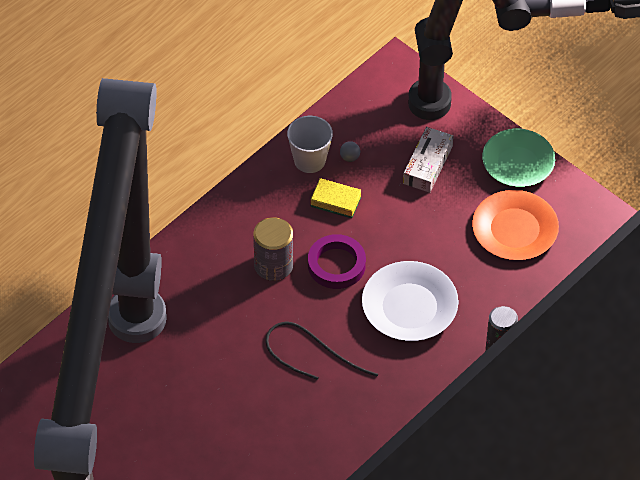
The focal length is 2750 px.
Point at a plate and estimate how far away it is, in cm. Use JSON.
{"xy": [515, 224], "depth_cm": 527.2}
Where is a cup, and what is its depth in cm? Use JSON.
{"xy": [310, 142], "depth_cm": 536.4}
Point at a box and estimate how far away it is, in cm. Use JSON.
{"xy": [428, 159], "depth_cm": 532.1}
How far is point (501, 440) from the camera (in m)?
4.854
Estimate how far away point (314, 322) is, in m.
5.142
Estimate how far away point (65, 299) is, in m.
6.060
